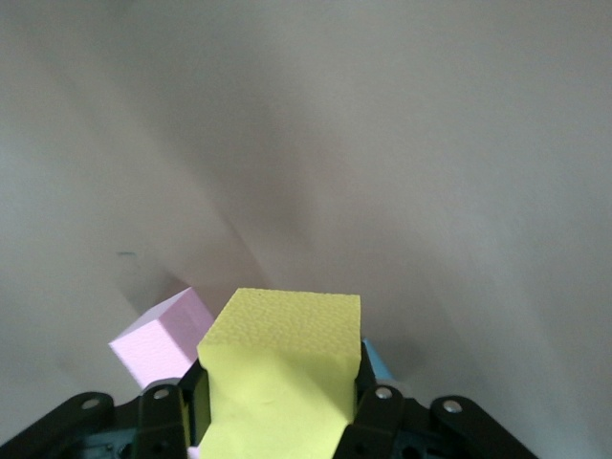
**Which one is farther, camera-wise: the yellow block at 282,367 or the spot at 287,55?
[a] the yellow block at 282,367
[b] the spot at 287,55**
b

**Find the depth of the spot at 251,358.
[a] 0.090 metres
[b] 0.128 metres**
b

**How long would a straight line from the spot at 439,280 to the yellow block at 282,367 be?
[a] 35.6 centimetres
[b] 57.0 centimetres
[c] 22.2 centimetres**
c

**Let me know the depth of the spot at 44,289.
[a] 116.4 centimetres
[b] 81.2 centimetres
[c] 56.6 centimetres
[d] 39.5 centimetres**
d

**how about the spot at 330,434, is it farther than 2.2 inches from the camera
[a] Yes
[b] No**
a

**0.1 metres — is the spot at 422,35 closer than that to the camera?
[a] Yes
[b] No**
b

